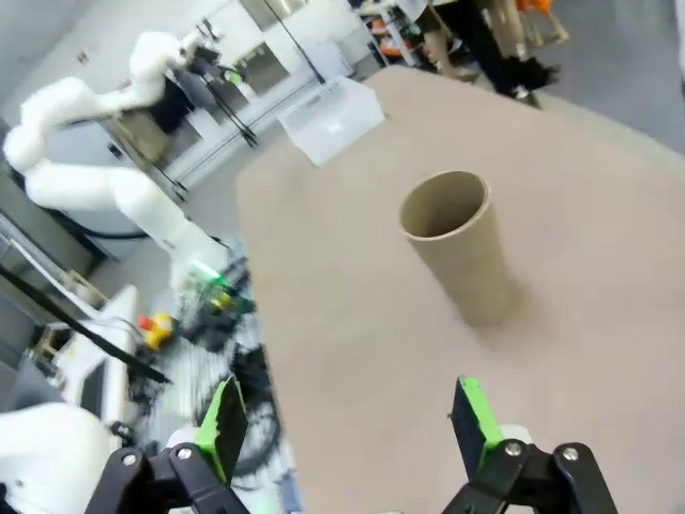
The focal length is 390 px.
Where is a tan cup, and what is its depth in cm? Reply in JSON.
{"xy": [447, 218], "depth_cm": 37.8}
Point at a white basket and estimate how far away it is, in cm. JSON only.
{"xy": [353, 106], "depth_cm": 76.8}
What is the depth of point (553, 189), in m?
0.469
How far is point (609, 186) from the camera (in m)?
0.419
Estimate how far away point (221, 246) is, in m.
1.069
